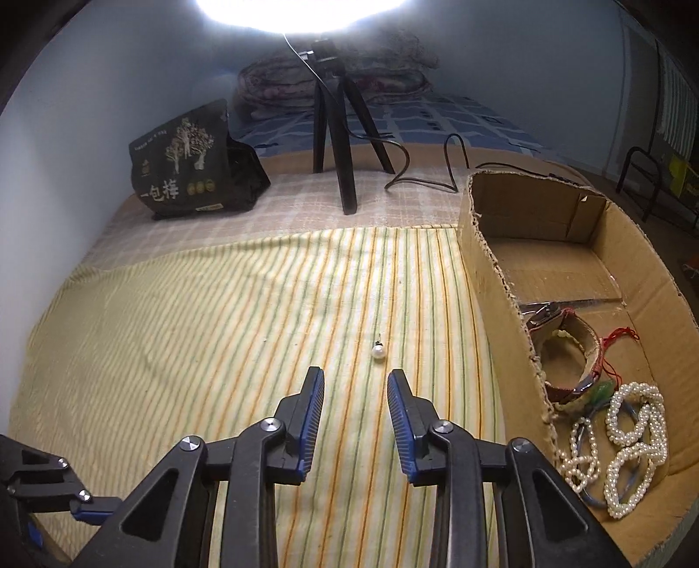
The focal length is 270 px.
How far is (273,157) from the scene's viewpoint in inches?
16.83

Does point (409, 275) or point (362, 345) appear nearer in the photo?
point (362, 345)

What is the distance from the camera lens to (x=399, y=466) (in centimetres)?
11.8

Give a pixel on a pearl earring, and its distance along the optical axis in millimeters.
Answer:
(378, 352), 156 millimeters

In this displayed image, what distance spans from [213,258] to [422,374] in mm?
223

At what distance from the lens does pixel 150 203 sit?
1.059ft

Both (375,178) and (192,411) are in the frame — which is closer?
(192,411)

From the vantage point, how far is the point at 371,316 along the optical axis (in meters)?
0.180

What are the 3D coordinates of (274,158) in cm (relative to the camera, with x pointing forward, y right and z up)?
(42.1, -13.9, 26.2)

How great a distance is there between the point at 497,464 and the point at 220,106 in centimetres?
37.1

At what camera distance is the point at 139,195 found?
0.314 m

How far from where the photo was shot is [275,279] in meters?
0.212

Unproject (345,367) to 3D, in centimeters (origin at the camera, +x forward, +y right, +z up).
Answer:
(15.9, -0.4, -3.8)

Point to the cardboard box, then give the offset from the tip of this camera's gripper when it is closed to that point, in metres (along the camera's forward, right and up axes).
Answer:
(489, 262), offset (-0.013, 0.065, 0.056)

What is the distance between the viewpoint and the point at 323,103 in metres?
0.253

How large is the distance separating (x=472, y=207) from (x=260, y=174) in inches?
11.26

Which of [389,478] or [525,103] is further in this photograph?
[525,103]

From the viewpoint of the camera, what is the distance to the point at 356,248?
0.222 m
